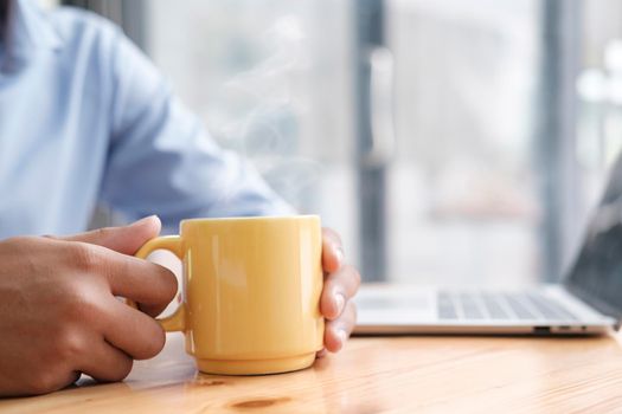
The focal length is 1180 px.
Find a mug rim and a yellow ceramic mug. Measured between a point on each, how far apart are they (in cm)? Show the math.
Mug rim: pixel (254, 218), depth: about 71.8 cm
Yellow ceramic mug: pixel (248, 291), depth: about 71.7 cm
Difference in the image plane: about 4.5 cm
Depth difference = 71.8 - 71.7 = 0.1 cm
Straight-line distance = sqrt(difference in the image plane^2 + depth difference^2) = sqrt(4.5^2 + 0.1^2) = 4.5 cm
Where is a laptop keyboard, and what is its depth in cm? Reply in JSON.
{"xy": [499, 306], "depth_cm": 95.1}
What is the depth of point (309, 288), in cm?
73.7
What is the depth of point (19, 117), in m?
1.213
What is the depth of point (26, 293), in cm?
69.6
